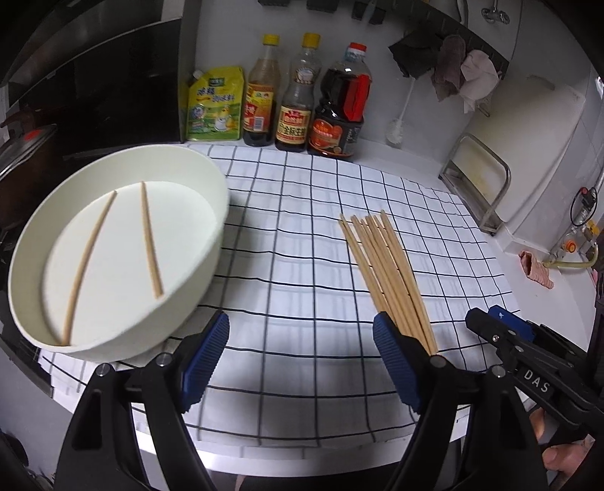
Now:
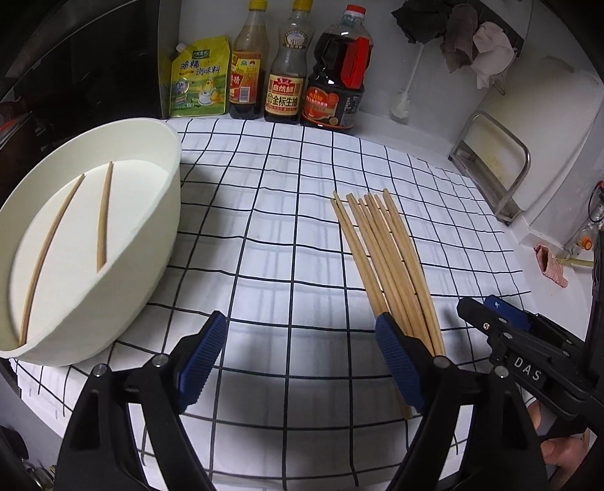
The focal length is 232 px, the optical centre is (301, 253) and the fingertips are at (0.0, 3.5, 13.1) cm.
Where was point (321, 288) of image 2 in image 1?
[335, 290]
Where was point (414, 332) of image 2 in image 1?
[411, 331]
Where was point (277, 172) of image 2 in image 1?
[293, 197]
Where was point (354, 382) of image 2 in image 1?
[365, 361]
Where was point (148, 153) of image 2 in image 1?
[181, 176]
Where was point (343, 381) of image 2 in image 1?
[357, 359]
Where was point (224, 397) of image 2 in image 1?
[268, 375]
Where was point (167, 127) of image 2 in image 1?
[204, 156]
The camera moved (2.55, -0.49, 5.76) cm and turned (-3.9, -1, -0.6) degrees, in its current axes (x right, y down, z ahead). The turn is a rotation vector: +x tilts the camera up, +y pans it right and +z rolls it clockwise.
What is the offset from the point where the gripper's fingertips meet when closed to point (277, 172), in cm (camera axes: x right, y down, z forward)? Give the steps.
Match in image 1: (293, 197)
Lens distortion: small
With the camera's turn undone = (293, 197) rotated by (3.9, 1, 0.6) degrees = (298, 180)
Disparity in x = 298 − 277 = 21 px
Pixels from centre = 298 − 301 = -3 px
Depth = (focal length × move right − pixels from centre × move ahead) / disparity = (232 × 2.55 − (-3) × 5.76) / 21 = (591.6 − (-17.28)) / 21 = 608.88 / 21 = 29.0 cm
Right of the camera ≈ -3.2 cm
Down from the camera ≈ -10.6 cm
Offset = (right, down, depth) − fingertips = (-3.2, -10.6, 29.0) − (0.0, 3.5, 13.1) = (-3.2, -14.1, 15.9) cm
Between the fingers? no
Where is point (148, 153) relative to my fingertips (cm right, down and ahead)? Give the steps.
Match in image 1: (181, 176)
Lens distortion: too large to triangulate
Estimated depth ≈ 21.6 cm
Right of the camera ≈ -18.6 cm
Down from the camera ≈ -12.1 cm
Offset = (right, down, depth) − fingertips = (-18.6, -12.1, 21.6) − (0.0, 3.5, 13.1) = (-18.6, -15.6, 8.5) cm
Between the fingers? no
